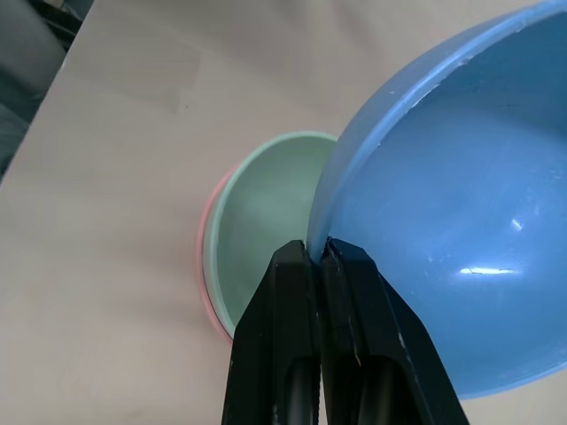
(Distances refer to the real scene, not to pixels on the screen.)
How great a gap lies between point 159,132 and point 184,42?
7.5 cm

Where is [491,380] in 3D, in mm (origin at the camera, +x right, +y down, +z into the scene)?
(83, 66, 135)

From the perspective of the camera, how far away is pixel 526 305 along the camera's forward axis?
0.458ft

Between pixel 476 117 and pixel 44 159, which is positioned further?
pixel 44 159

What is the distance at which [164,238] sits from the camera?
223mm

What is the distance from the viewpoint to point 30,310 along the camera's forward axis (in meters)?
0.185

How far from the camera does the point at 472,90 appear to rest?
0.360 feet

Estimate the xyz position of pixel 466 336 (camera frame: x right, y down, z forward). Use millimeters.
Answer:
(77, 51, 141)

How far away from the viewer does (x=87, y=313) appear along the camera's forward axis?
198 millimetres

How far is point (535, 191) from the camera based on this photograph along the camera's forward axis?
0.433ft

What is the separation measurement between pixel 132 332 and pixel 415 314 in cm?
18.6

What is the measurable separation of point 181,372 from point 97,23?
9.10 inches

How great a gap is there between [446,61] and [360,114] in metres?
0.027

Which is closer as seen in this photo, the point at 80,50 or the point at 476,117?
the point at 476,117

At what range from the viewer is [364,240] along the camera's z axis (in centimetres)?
12.5

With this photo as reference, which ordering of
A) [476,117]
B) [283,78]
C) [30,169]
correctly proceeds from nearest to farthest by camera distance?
1. [476,117]
2. [30,169]
3. [283,78]

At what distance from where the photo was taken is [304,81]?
307mm

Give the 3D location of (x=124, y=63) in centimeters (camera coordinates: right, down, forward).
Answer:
(-10.4, -10.1, 23.4)

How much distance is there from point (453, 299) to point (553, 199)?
53 mm

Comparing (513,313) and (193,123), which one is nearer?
(513,313)

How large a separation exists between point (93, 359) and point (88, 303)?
0.032 m

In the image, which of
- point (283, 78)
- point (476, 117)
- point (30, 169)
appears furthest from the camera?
point (283, 78)

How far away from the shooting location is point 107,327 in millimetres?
201
